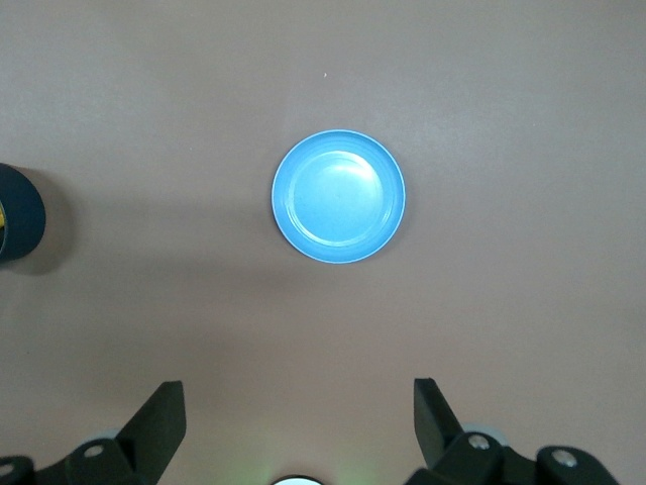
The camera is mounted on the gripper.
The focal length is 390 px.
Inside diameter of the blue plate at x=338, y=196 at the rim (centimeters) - 18.3 cm
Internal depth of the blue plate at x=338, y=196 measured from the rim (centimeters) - 1.4 cm
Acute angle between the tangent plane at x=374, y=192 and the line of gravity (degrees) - 89°
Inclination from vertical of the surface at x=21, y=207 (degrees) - 7°
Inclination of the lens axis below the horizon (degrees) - 78°
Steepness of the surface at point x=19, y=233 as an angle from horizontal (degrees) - 84°
